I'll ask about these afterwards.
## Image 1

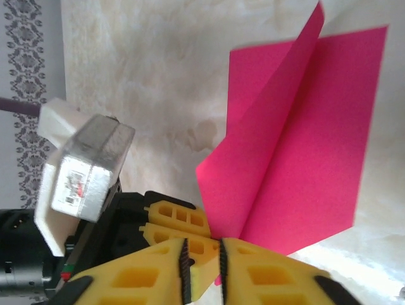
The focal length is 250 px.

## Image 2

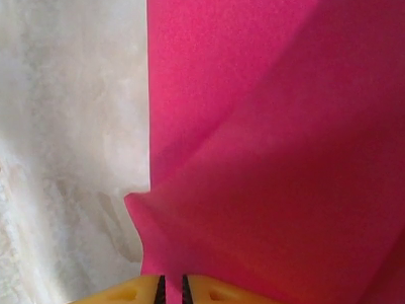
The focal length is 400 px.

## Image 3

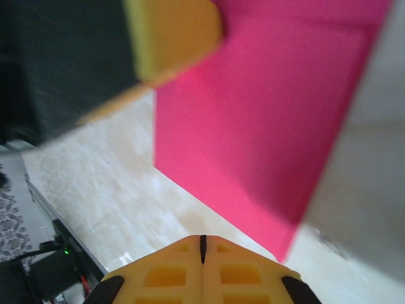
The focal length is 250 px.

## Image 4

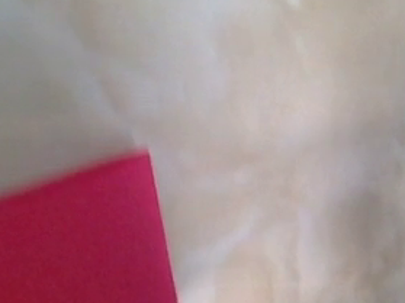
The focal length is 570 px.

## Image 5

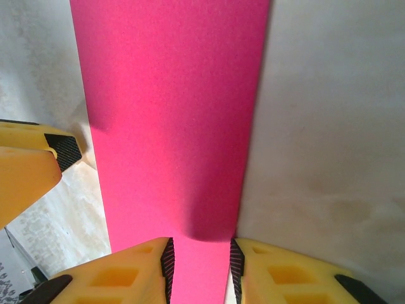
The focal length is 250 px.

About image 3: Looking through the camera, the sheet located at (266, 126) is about 9.5 centimeters away.
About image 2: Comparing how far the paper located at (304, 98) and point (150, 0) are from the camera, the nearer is the paper located at (304, 98).
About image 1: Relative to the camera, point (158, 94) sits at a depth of 26.6 centimeters.
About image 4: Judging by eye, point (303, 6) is 12.9 centimeters from the camera.
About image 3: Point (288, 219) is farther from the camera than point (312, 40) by 2.6 centimeters.
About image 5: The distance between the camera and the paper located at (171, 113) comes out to 9.0 centimeters.
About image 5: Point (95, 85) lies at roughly 11.7 centimeters from the camera.
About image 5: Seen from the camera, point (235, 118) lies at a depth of 7.3 centimeters.
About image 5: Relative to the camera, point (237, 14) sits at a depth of 6.2 centimeters.
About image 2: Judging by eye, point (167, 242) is 9.9 centimeters from the camera.
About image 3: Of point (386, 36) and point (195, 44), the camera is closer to point (386, 36).
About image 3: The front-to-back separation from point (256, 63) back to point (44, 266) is 27.8 centimeters.
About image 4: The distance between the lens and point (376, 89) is 15.2 centimeters.
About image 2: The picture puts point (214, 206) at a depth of 8.4 centimeters.
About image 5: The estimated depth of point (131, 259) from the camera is 7.2 centimeters.
